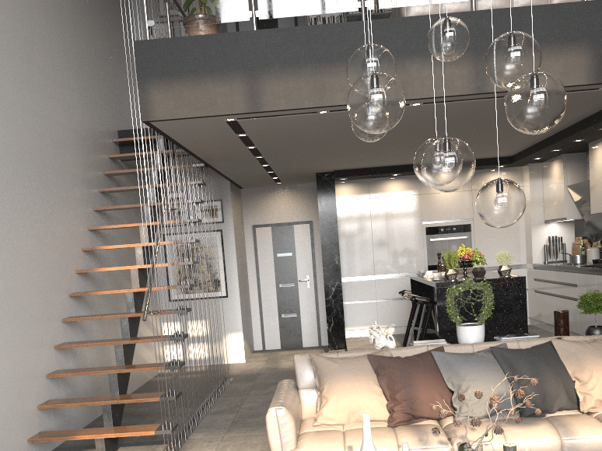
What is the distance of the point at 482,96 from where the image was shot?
5.41m

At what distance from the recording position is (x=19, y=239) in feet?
18.7

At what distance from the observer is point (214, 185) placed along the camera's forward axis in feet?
32.9

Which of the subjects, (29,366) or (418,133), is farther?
(418,133)

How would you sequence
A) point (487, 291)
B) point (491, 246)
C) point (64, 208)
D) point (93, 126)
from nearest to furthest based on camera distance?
point (487, 291) → point (64, 208) → point (93, 126) → point (491, 246)

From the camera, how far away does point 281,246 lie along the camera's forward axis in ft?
36.5

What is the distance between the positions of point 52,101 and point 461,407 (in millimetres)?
4832

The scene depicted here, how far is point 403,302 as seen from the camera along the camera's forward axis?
32.7 feet

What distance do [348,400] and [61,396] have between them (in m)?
3.04

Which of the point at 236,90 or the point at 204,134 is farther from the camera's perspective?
the point at 204,134

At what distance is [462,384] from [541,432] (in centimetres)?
62

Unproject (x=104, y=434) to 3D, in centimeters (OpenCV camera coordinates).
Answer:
(-158, 167, 533)

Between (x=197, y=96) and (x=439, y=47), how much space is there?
116 inches

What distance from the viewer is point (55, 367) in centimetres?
607

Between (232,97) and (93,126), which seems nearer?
(232,97)

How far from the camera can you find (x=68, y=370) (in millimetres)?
5997

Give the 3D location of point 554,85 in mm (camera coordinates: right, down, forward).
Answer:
(976, -530, 2705)

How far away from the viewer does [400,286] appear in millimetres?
9971

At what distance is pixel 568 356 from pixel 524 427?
75 centimetres

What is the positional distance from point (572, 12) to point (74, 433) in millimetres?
5071

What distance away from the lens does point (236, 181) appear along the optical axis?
1009 centimetres

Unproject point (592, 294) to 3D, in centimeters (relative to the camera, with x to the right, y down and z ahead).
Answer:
(221, 52, 511)

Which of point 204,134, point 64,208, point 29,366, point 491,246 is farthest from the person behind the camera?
point 491,246
